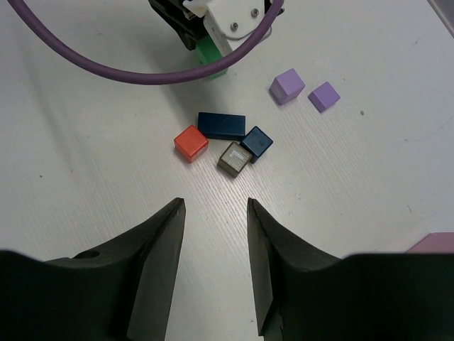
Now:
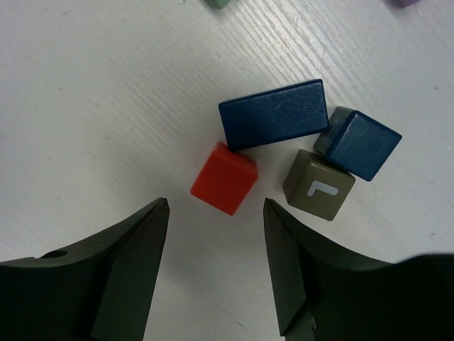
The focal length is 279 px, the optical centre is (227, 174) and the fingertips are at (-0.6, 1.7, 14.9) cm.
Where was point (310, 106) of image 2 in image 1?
[238, 125]
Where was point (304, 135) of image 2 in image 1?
[233, 136]
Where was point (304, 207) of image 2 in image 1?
[227, 160]
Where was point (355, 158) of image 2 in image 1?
[253, 146]
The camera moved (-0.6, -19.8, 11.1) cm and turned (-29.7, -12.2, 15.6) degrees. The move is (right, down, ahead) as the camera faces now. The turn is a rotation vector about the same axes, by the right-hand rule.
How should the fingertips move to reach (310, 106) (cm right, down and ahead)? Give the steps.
Same point in image 1: (238, 125)
Lens distortion: small
Without the rotation = (238, 125) rotated by (29.7, 12.2, -15.6) degrees = (269, -72)
Parallax in y = -72 − 106 = -178 px
Pixels from centre = -72 − 174 = -246 px
Depth = (focal length × move down − pixels from centre × move ahead) ÷ parallax = (279 × (-19.8) − (-246) × 11.1) ÷ (-178) = (-5524.2 − (-2730.6)) ÷ (-178) = -2793.6 ÷ (-178) = 15.7 cm
Right of the camera = (x − centre x) × depth ÷ focal length = (310 − 227) × 15.7 ÷ 279 = 4.7 cm
Down from the camera = (y − centre y) × depth ÷ focal length = (106 − 174) × 15.7 ÷ 279 = -3.8 cm
Offset = (right, down, depth) − fingertips = (4.7, -3.8, 15.7) − (-0.6, 1.7, 14.9) = (5.3, -5.5, 0.8) cm
Would closing now pinch that exact spot? no
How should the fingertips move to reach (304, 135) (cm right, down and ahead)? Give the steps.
Same point in image 1: (233, 136)
Lens distortion: small
Without the rotation = (233, 136) rotated by (29.7, 12.2, -15.6) degrees = (266, -52)
Parallax in y = -52 − 135 = -187 px
Pixels from centre = -52 − 174 = -226 px
Depth = (focal length × move down − pixels from centre × move ahead) ÷ parallax = (279 × (-19.8) − (-226) × 11.1) ÷ (-187) = (-5524.2 − (-2508.6)) ÷ (-187) = -3015.6 ÷ (-187) = 16.1 cm
Right of the camera = (x − centre x) × depth ÷ focal length = (304 − 227) × 16.1 ÷ 279 = 4.4 cm
Down from the camera = (y − centre y) × depth ÷ focal length = (135 − 174) × 16.1 ÷ 279 = -2.3 cm
Offset = (right, down, depth) − fingertips = (4.4, -2.3, 16.1) − (-0.6, 1.7, 14.9) = (5.0, -4.0, 1.2) cm
Would closing now pinch that exact spot? no
